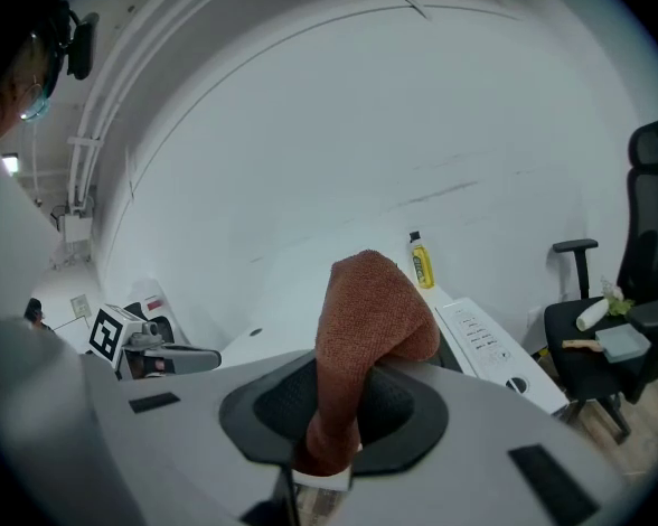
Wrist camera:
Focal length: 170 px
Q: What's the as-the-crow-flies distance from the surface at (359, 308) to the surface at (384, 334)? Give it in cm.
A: 1.9 centimeters
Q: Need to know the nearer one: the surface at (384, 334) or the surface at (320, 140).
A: the surface at (384, 334)
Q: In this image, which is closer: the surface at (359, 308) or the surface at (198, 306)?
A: the surface at (359, 308)
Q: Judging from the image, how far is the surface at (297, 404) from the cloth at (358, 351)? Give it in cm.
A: 4.4 centimeters
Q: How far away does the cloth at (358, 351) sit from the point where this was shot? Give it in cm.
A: 7.6 centimeters
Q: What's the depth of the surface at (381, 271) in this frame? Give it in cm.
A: 9.6 centimeters
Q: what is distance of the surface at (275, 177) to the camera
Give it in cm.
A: 66.7 centimeters
